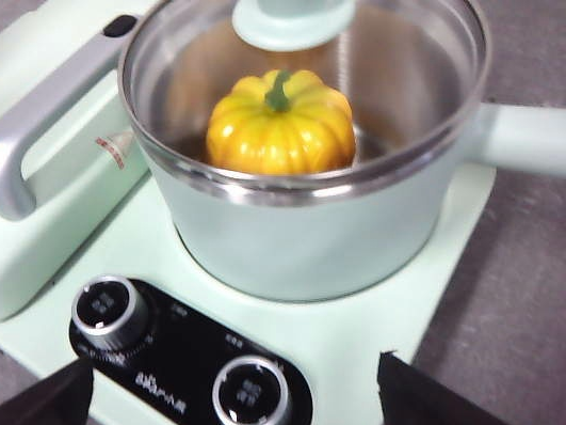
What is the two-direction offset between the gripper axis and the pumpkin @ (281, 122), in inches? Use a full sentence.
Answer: To center the pumpkin @ (281, 122) on the tool axis, the gripper moves 0.9 in right and 1.9 in up.
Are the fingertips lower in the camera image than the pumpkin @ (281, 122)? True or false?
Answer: True.
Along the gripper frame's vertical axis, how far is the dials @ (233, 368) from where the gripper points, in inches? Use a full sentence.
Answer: In gripper coordinates, the vertical correction needed to align with the dials @ (233, 368) is 1.9 in down.
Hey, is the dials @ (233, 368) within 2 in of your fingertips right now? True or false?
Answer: False.
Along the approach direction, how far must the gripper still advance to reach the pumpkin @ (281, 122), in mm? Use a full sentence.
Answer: The fingertips would draw even with the pumpkin @ (281, 122) after a forward move of 140 mm.
